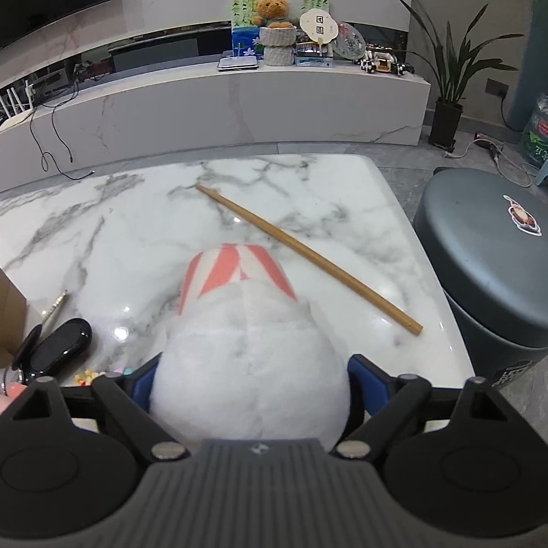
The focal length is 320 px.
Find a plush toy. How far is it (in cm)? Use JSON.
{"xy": [247, 366], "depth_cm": 9.5}
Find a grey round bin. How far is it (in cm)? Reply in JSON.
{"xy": [511, 271], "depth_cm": 21.4}
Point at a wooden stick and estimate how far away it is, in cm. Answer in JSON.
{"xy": [359, 288], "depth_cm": 19.8}
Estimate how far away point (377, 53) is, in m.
0.928
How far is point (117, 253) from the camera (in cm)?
23.3
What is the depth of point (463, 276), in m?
0.233
